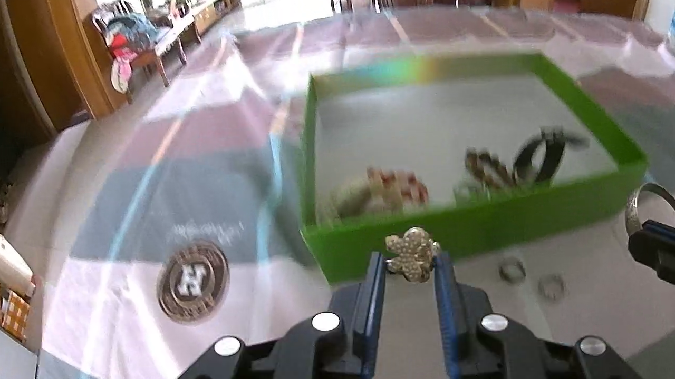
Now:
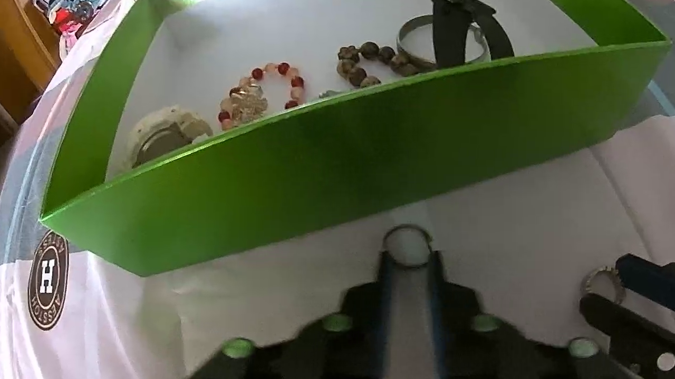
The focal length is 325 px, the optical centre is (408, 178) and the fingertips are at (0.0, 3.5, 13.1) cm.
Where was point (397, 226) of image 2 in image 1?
[505, 258]
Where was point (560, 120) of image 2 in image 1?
[590, 204]
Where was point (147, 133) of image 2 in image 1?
[358, 195]
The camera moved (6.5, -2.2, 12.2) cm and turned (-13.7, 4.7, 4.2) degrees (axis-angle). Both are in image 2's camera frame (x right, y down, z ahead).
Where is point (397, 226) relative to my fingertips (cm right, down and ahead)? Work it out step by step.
Same point in image 1: (505, 258)
Lens distortion: too large to triangulate
Depth by eye ≈ 14.0 cm
Right of the camera = (x - centre x) · depth / focal length = (397 - 408) · 14.0 / 325 = -0.5 cm
Down from the camera = (y - centre y) · depth / focal length = (226 - 178) · 14.0 / 325 = 2.1 cm
From the fingertips = (right, down, depth) - fingertips = (-0.5, 2.1, 14.0) - (0.0, 3.5, 13.1) = (-0.5, -1.4, 0.9) cm
If I closed now, would that point be between the fingertips? maybe
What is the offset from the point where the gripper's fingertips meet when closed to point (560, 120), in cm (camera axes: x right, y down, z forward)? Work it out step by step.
Same point in image 1: (590, 204)
Lens distortion: too large to triangulate
Depth by eye ≈ 12.3 cm
Right of the camera ≈ 6.3 cm
Down from the camera ≈ -2.4 cm
From the fingertips = (right, down, depth) - fingertips = (6.3, -2.4, 12.3) - (0.0, 3.5, 13.1) = (6.3, -5.9, -0.8) cm
If I closed now, would that point be between the fingertips? no
